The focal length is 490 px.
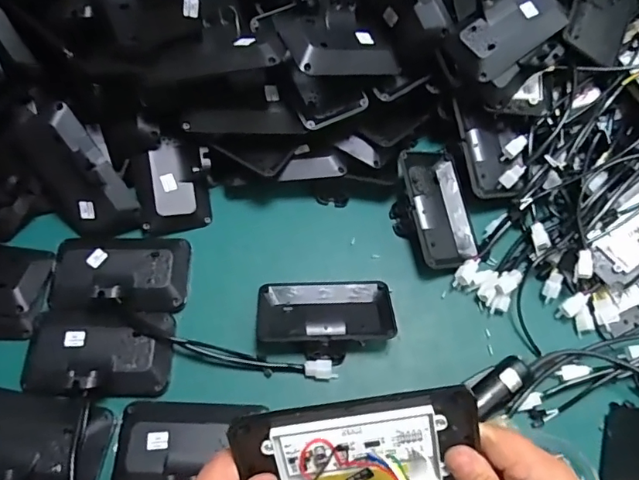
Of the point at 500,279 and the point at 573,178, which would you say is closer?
the point at 500,279

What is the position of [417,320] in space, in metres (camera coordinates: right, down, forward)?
(0.120, 0.098, 0.605)

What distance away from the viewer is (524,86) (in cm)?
66.3

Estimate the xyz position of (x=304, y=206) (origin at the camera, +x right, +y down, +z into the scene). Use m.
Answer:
(-0.020, -0.045, 0.658)

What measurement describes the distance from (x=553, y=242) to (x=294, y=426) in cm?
44.0

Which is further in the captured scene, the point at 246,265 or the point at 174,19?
the point at 246,265

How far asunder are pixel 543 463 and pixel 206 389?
36.9 centimetres

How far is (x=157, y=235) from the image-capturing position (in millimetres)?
621

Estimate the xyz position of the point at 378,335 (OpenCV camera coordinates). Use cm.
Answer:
(6.7, 10.8, 55.3)

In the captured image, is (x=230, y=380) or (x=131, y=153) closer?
(x=230, y=380)

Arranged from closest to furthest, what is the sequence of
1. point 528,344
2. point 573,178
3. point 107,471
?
point 107,471, point 528,344, point 573,178

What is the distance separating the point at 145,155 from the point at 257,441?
0.423 metres

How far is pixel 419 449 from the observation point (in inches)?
12.73

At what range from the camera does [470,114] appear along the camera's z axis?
0.666 m

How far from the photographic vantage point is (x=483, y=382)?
0.541 meters

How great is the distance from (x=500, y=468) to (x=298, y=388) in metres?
0.285

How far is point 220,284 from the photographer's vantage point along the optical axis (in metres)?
0.614

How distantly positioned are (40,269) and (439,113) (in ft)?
1.783

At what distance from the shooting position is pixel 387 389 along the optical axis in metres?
0.564

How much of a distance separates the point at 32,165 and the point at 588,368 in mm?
691

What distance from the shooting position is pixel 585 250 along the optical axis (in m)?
0.578

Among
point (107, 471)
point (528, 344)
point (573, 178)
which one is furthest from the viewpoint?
point (573, 178)

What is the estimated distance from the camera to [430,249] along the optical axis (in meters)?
0.608
